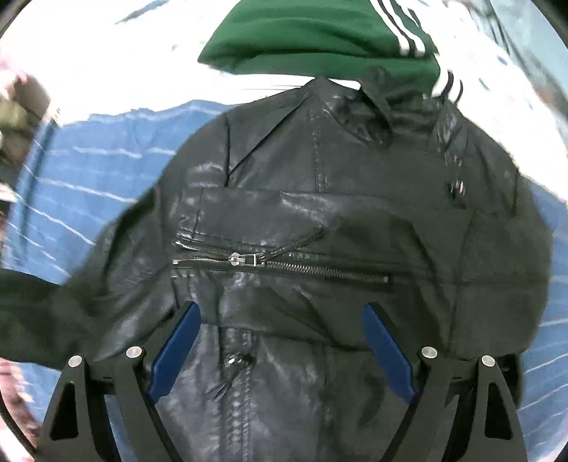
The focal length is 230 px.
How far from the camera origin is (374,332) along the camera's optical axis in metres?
0.091

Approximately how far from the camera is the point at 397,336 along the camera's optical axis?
75mm

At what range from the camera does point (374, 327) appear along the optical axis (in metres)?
0.091

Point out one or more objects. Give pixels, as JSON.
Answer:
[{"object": "black jacket", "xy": [320, 219]}]

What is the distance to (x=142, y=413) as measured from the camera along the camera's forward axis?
0.038 m

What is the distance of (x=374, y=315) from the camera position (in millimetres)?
93

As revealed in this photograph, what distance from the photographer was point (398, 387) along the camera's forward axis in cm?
6.1

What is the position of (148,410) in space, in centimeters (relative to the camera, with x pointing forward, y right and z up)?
(4.1, -3.8, -4.9)

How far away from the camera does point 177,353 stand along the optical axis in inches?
2.99

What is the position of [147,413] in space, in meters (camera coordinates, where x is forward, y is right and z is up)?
(0.039, -0.037, -0.048)

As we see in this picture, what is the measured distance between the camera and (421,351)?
0.064 m
